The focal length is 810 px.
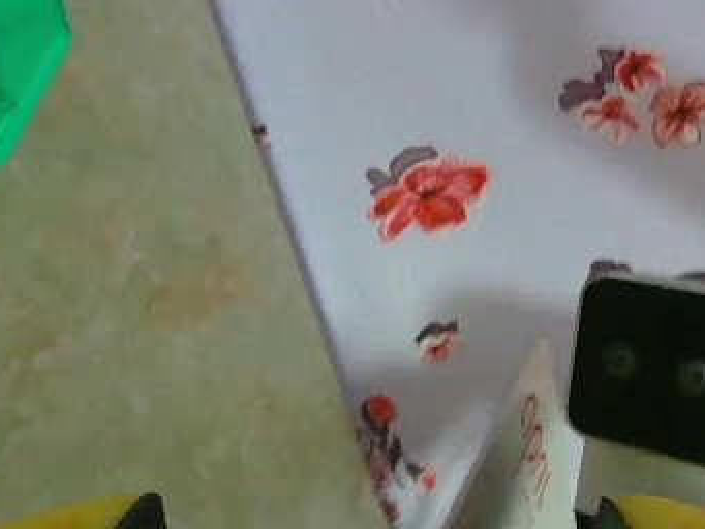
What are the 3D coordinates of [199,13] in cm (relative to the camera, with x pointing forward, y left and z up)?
(76.3, 14.5, 23.8)

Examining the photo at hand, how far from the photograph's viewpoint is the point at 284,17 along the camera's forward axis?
0.81 metres

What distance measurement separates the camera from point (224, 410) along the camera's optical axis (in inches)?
20.64

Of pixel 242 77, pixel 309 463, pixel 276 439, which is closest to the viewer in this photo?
pixel 276 439

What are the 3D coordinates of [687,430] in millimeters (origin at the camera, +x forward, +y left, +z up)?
(189, -78, -39)

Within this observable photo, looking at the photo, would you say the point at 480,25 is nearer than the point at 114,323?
No

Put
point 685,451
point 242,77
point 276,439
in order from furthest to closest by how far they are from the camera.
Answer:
1. point 242,77
2. point 276,439
3. point 685,451

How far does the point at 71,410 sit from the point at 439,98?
1.617 ft

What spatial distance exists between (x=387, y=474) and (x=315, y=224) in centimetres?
24.7

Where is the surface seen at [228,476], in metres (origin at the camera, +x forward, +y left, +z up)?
(0.499, 0.075, -0.128)

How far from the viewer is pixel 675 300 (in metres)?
0.19

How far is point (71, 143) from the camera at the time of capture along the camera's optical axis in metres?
0.47

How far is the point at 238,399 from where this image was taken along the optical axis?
54.9 centimetres

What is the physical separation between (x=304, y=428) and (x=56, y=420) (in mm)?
285

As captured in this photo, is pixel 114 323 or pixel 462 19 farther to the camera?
pixel 462 19

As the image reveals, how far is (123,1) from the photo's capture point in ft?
2.00

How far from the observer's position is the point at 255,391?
1.893 ft

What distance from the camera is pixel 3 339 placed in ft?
1.18

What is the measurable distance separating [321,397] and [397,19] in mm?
368

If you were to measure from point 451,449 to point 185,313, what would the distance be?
1.089ft

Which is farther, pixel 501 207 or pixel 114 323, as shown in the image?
pixel 501 207

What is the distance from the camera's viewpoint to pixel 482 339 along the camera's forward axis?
747mm

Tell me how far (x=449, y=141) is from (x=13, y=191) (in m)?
0.45
